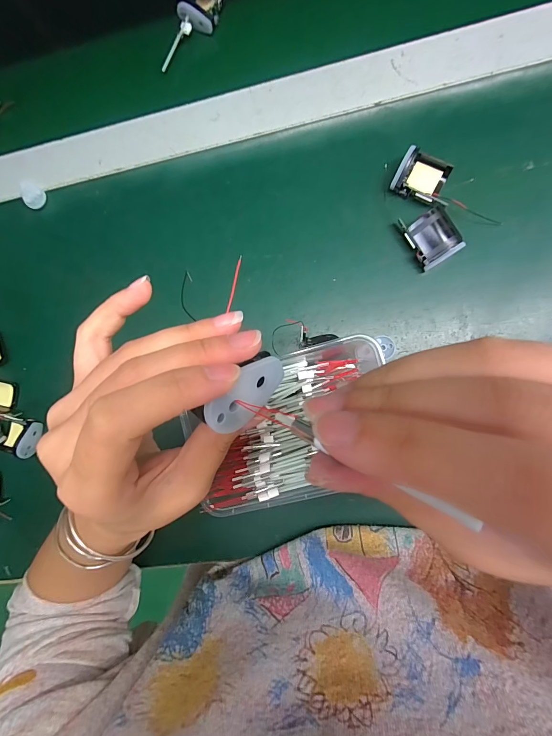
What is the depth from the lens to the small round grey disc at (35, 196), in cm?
34.9
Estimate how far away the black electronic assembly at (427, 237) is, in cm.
28.6
